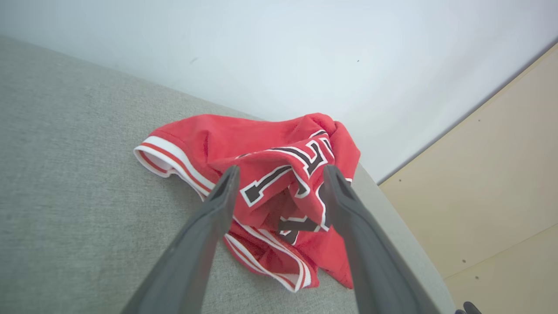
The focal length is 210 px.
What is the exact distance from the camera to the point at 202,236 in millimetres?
70

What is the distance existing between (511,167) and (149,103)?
3.535 feet

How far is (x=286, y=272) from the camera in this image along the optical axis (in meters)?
0.173

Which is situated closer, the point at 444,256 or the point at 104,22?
the point at 104,22

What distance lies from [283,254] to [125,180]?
142mm

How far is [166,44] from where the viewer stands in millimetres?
391

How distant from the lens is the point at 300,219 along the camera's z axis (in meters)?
0.157

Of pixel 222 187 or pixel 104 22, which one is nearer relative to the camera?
pixel 222 187

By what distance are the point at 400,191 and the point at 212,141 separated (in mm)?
1056

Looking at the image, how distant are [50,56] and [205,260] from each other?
306 millimetres

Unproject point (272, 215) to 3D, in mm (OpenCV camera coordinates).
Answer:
(-4, 38, 164)

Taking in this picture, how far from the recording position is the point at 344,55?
559 mm

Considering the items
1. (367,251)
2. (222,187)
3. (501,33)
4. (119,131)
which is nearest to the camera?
(367,251)

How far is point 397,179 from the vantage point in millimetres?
1024

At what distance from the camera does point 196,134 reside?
0.535 feet

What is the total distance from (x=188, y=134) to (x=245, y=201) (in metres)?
0.077

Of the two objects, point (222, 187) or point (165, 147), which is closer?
point (222, 187)

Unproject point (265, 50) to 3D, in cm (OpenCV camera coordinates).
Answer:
(-3.0, -26.3, 47.3)

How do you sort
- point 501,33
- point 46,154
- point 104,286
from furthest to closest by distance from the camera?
point 501,33
point 46,154
point 104,286

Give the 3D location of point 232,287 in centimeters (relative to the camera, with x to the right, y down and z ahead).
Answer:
(-3.7, 9.6, 16.5)

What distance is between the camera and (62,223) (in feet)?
0.404

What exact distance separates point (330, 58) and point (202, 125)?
0.503m

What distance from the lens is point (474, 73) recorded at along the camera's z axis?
81.7 cm
